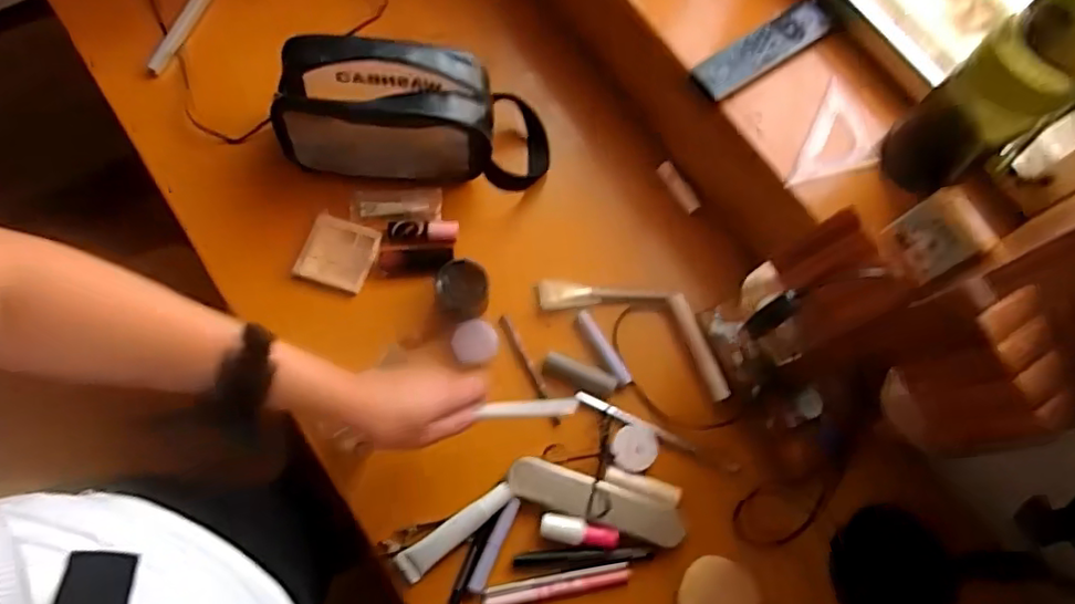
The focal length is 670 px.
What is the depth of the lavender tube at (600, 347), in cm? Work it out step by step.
Edge pixels: (578, 312), (626, 385)
Physical span ≈ 8.8 cm
Apparent span = √((626 − 578)² + (385 − 312)²) = 87 px
Depth = focal length × physical span / apparent span = 670 × 8.8 / 87 = 67.8 cm
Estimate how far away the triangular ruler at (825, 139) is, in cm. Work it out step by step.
Edge pixels: (836, 77), (788, 185)
Physical span ≈ 11.6 cm
Apparent span = √((836 − 788)² + (185 − 77)²) = 118 px
Depth = focal length × physical span / apparent span = 670 × 11.6 / 118 = 65.9 cm
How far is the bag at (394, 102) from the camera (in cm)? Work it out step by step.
Edge pixels: (270, 107), (545, 129)
Physical span ≈ 28.4 cm
Apparent span = √((545 − 270)² + (129 − 107)²) = 276 px
Depth = focal length × physical span / apparent span = 670 × 28.4 / 276 = 68.9 cm
